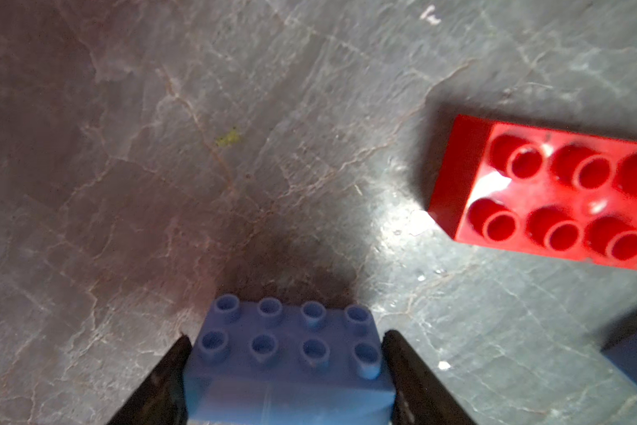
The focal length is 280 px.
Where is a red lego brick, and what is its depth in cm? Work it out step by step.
Location: (549, 193)
Edge pixels: (556, 257), (575, 133)
Size in the image = √((575 − 556)² + (257 − 133)²) = 125 px
Actual size ≈ 3.1 cm
Depth = focal length × actual size ÷ size in the image = 280 × 3.1 ÷ 125 = 6.9 cm
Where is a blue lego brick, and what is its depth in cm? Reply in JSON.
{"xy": [285, 366], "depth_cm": 8.5}
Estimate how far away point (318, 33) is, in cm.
8.2
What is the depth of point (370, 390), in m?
0.080
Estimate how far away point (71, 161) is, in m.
0.099
